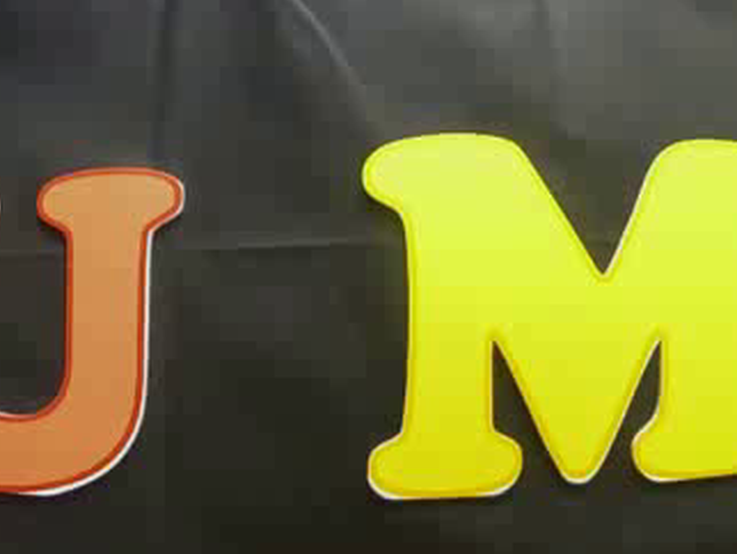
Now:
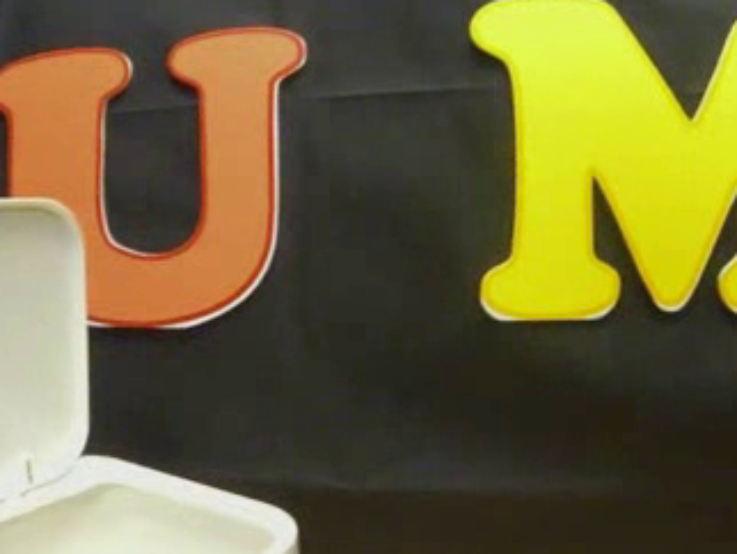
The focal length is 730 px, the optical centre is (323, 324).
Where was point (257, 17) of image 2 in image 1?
[136, 154]
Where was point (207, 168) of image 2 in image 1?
[73, 324]
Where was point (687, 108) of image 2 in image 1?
[599, 260]
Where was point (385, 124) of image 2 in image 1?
[267, 281]
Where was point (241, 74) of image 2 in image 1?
[114, 220]
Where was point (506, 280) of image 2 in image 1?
[397, 456]
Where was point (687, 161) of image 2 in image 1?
[598, 319]
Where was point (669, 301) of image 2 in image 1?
[577, 472]
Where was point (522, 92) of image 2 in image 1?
[418, 248]
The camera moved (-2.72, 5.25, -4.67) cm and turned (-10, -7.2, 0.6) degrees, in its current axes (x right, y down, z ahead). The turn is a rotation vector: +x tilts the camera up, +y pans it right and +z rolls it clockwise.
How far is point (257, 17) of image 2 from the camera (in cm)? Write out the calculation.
Match in image 1: (136, 154)
Lens distortion: too large to triangulate
Depth by eye ≈ 59.9 cm
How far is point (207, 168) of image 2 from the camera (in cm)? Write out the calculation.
Match in image 1: (73, 324)
Lens distortion: too large to triangulate
Depth by eye ≈ 61.2 cm
